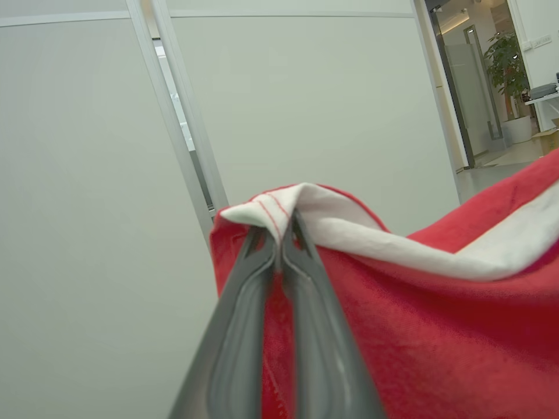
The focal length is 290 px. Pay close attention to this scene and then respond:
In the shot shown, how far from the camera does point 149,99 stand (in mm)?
634

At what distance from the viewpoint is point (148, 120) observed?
633mm

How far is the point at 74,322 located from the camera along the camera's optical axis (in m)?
0.554

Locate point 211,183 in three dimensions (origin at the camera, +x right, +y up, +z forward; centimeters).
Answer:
(-16.9, 6.7, 70.0)

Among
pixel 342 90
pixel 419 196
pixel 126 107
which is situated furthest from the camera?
pixel 419 196

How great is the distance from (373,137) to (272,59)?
40.8 centimetres

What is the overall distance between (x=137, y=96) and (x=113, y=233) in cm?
31.4

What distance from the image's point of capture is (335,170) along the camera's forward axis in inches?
33.85

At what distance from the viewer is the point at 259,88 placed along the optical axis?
2.495 ft

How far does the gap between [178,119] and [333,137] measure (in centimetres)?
45.4

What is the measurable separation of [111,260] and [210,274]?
0.720 ft

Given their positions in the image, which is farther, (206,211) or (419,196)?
(419,196)

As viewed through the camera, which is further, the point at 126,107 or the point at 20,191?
the point at 126,107

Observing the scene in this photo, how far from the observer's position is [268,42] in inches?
30.49

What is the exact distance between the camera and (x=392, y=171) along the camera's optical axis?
96.7 centimetres

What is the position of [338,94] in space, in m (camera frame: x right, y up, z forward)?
(0.184, 0.359, 0.874)

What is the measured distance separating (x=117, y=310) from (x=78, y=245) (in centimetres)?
15.9

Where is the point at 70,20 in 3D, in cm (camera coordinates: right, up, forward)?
(-45.5, 41.4, 56.6)

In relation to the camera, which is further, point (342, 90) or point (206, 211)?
point (342, 90)

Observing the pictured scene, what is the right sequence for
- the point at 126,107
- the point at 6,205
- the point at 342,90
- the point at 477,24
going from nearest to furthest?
the point at 6,205, the point at 126,107, the point at 342,90, the point at 477,24

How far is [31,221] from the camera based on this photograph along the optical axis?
0.529 metres

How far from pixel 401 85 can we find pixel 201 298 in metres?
0.958

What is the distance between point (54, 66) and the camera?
550 millimetres
